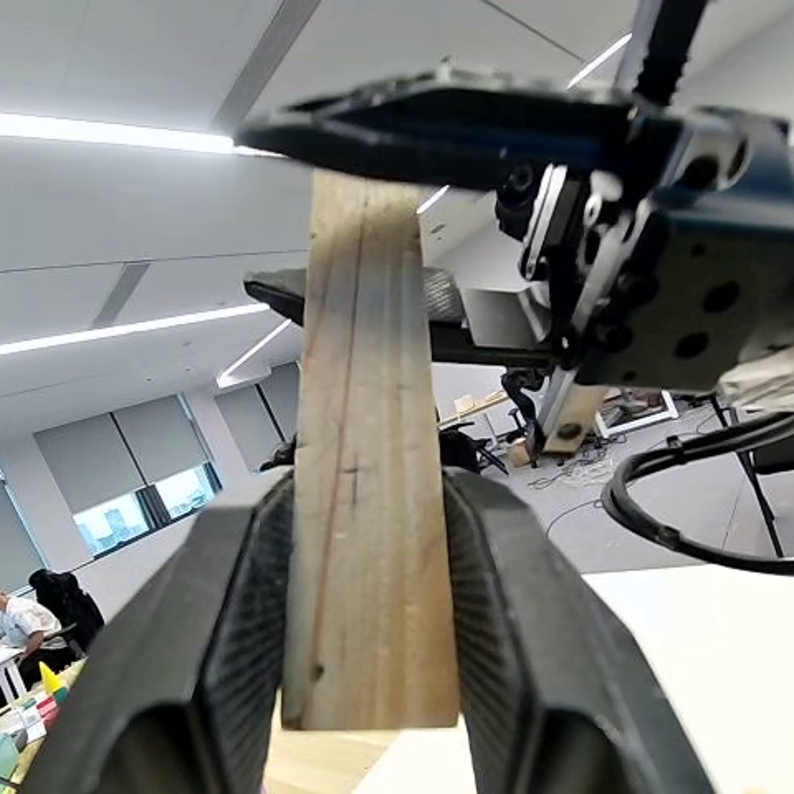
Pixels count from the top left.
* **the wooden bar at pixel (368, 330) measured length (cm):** 11.1
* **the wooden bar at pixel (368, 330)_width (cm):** 2.6
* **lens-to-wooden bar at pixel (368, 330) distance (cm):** 10.8
